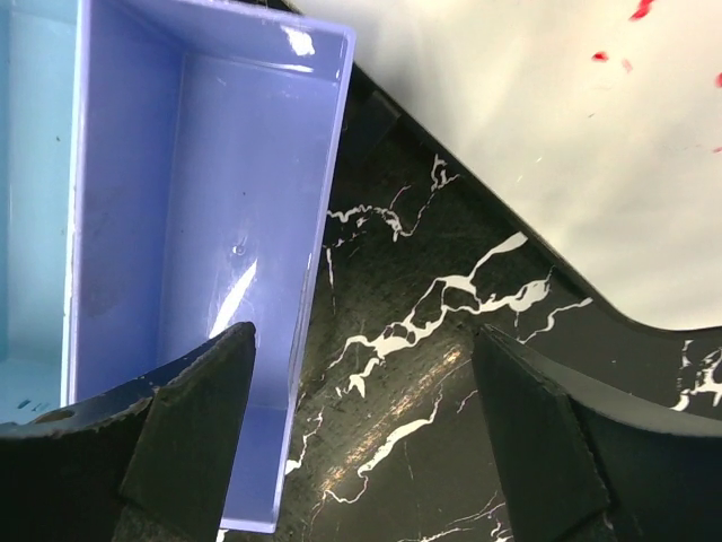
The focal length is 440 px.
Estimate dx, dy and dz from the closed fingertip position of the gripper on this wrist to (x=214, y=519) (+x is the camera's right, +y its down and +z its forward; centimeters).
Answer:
(-3.6, 4.3, -3.8)

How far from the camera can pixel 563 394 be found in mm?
85

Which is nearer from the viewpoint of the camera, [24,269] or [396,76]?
[396,76]

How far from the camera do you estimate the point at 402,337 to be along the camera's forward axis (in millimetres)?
219

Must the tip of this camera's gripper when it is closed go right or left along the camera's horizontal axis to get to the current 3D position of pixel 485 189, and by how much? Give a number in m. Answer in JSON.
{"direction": "right", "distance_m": 0.051}

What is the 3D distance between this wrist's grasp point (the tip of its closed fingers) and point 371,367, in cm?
7.9

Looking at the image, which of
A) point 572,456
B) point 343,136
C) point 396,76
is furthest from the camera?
point 343,136

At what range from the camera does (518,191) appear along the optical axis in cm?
17.4

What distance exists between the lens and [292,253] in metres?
0.205

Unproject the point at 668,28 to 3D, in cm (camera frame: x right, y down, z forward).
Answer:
(8.2, -6.7, 11.9)

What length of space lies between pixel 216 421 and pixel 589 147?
5.51 inches

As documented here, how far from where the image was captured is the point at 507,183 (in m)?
0.174

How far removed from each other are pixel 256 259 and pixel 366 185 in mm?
61

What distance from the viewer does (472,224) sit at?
0.207m

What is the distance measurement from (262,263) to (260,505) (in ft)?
0.332

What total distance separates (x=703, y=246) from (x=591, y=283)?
0.156 ft

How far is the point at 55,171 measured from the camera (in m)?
0.196

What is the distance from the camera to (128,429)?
0.072 m

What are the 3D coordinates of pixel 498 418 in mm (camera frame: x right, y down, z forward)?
(36, 39, 121)

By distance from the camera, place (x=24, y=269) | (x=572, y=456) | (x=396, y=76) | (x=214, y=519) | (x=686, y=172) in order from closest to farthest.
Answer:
(x=572, y=456) < (x=214, y=519) < (x=686, y=172) < (x=396, y=76) < (x=24, y=269)

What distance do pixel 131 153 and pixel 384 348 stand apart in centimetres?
13.8

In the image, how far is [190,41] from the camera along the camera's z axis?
0.552 ft

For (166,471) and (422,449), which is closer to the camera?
(166,471)

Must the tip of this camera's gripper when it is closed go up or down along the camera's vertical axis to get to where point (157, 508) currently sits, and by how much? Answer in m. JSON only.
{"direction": "down", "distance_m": 0.024}

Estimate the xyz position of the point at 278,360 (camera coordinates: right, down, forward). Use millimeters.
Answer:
(-43, 42, 218)

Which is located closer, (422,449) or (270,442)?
(270,442)

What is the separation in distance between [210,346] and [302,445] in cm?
13.3
